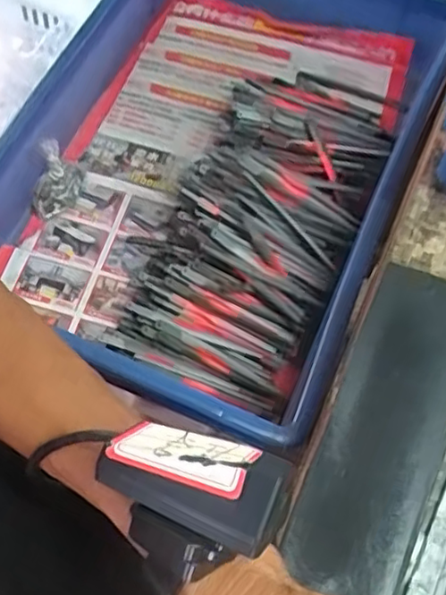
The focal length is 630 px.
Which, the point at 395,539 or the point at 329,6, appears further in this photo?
the point at 329,6

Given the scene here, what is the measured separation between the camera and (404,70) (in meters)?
0.591

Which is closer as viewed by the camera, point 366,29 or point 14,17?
point 366,29

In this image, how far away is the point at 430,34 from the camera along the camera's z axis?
0.558m

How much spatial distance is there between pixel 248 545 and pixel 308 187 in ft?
1.085

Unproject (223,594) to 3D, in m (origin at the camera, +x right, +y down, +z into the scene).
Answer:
(0.000, 0.113, 0.231)

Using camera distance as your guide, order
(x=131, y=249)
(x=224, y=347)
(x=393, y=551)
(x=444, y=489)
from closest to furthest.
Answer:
(x=393, y=551), (x=444, y=489), (x=224, y=347), (x=131, y=249)

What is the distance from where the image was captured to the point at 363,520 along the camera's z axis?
30.2 centimetres

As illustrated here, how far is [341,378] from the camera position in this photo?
0.343 metres

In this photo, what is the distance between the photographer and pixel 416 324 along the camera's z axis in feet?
1.155

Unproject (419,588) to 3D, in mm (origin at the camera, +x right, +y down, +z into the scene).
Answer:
(95, 140, 299)

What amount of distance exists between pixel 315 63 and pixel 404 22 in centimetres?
7.8

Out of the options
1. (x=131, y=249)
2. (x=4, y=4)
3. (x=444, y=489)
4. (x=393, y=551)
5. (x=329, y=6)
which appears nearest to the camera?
(x=393, y=551)

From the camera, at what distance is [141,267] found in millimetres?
491

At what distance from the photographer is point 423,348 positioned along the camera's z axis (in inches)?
13.60

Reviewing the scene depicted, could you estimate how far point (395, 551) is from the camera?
295mm

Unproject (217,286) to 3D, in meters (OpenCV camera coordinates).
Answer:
(-0.004, -0.007, 0.449)

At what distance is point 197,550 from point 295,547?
9.2cm

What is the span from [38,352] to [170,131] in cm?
32.3

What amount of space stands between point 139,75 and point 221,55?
7.7 centimetres

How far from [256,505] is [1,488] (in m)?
0.252

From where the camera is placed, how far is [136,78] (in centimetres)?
58.4

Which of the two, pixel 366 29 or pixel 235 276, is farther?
pixel 366 29
